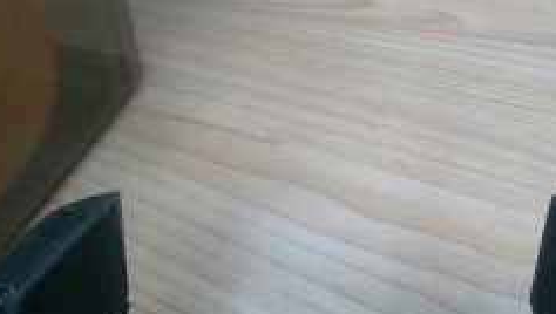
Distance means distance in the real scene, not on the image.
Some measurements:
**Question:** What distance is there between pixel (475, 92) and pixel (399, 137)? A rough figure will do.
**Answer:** approximately 4 cm

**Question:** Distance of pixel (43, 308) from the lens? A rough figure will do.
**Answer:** approximately 7 cm

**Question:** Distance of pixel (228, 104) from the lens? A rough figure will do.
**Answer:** approximately 20 cm

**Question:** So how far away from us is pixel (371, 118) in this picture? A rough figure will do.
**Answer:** approximately 19 cm

